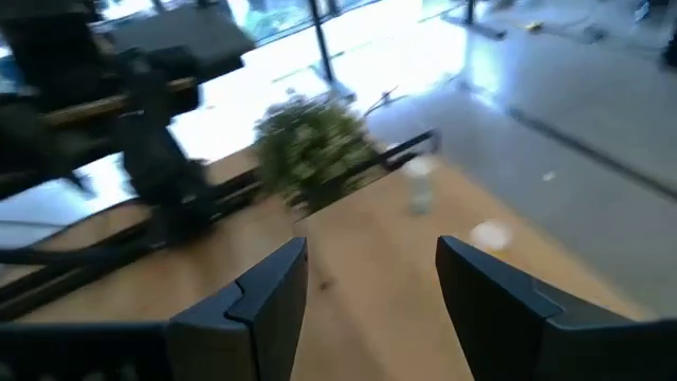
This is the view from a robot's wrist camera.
- the potted plant seen at (312, 143) offset left or right of the gripper (cm; count right as positive): -5.4
- the potted plant seen at (312, 143) ahead of fingertips along the gripper's axis (cm): 34.4
